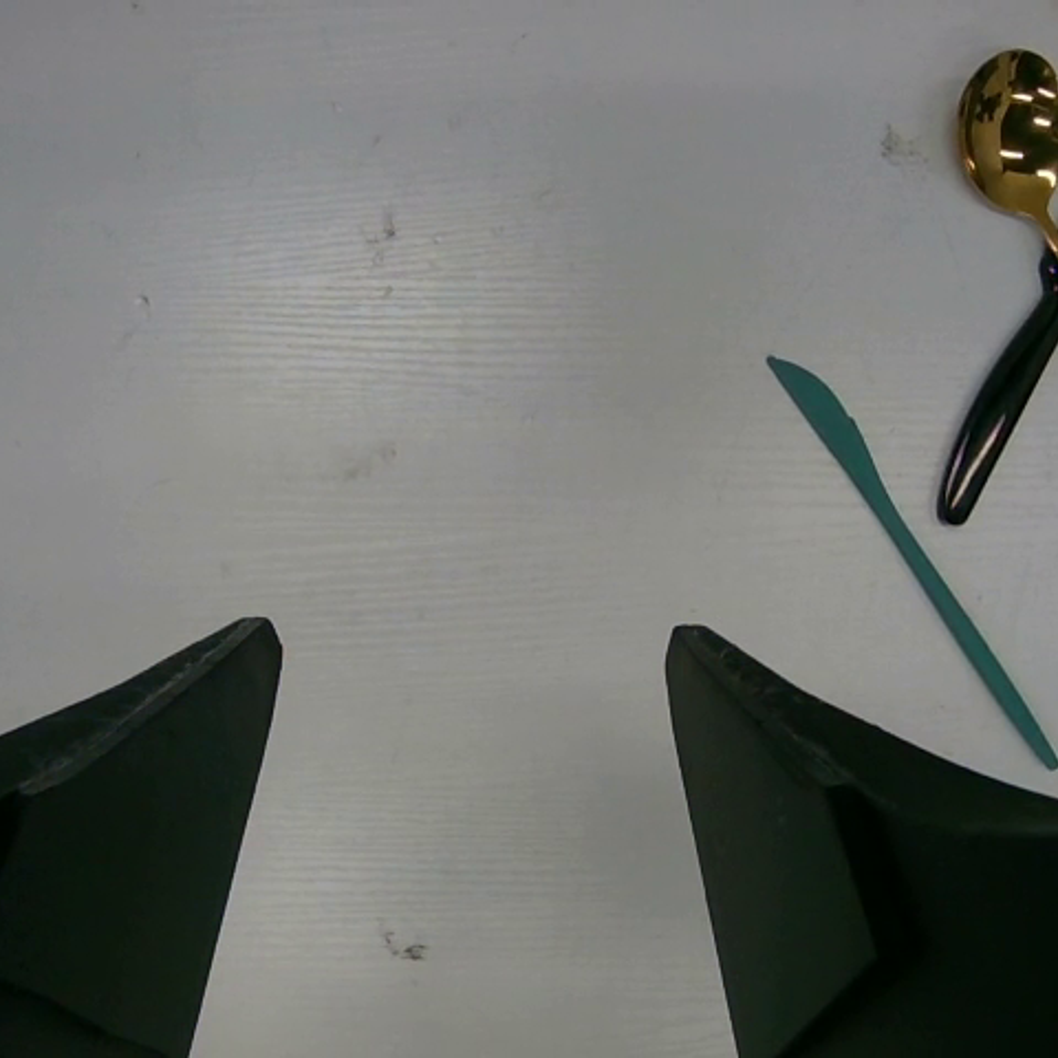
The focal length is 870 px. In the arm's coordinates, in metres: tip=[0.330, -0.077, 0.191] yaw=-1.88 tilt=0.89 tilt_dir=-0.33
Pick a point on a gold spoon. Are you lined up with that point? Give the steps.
Gold spoon: pixel (1012, 126)
Spot straight below the gripper: (477, 591)
Error right in the image ~ 0.187 m
Error up in the image ~ 0.165 m
Image right, in the arm's axes = (cos(yaw), sin(yaw)) = (cos(-1.88), sin(-1.88)) = (-0.304, -0.953)
Image up, in the arm's axes = (-sin(yaw), cos(yaw)) = (0.953, -0.304)
Move = error right * image right + error up * image up = 0.187 * (-0.304, -0.953) + 0.165 * (0.953, -0.304) = (0.100, -0.228) m
Target = tip + move = (0.330, -0.077) + (0.100, -0.228) = (0.430, -0.305) m
Length of the move = sqrt(0.100**2 + (-0.228)**2) = 0.249 m
Lined up (within 0.02 m)? 0.249 >= 0.02, so no
